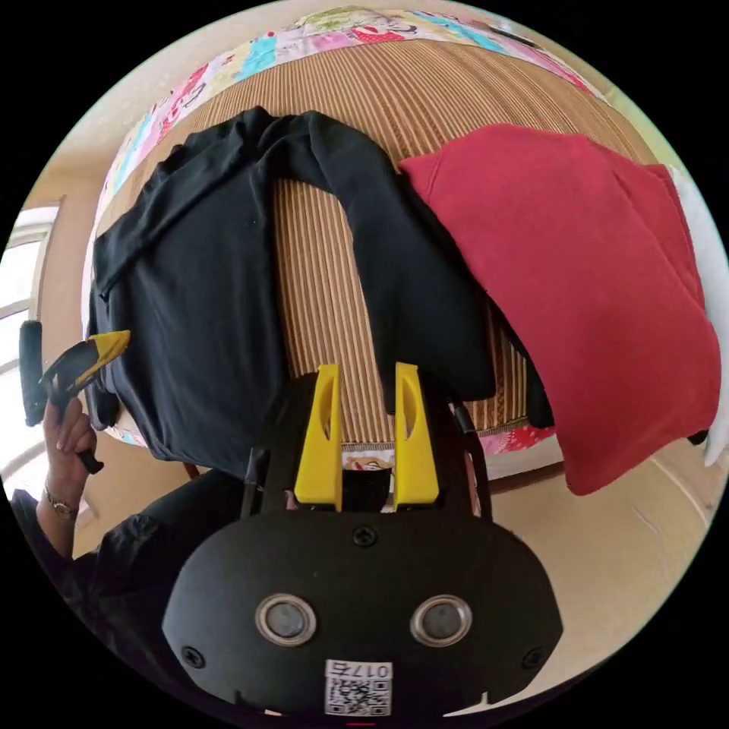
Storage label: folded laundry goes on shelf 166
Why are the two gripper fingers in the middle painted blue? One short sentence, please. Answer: They aren't blue; the two gripper fingers are yellow.
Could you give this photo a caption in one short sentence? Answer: A gripper hovers over clothes laid out on a striped mat.
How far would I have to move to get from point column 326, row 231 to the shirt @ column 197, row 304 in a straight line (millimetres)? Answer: 204 millimeters
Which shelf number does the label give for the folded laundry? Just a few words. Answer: Shelf 166
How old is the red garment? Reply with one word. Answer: Unknown
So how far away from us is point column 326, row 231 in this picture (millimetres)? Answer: 210 millimeters
